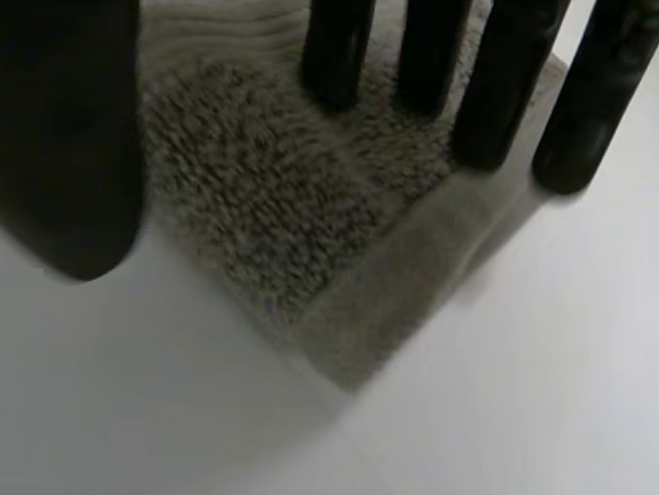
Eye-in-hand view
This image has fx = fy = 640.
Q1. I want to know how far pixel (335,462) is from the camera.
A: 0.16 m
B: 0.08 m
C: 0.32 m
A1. A

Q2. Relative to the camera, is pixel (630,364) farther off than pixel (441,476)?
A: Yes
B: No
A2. A

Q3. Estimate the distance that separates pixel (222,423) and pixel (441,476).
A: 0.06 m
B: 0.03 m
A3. A

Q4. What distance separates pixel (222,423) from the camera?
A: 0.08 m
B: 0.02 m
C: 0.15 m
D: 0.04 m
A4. C

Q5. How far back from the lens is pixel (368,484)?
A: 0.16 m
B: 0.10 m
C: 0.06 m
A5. A

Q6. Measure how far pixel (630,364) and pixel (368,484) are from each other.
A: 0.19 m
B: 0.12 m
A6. B

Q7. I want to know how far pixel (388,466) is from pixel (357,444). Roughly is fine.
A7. 0.01 m

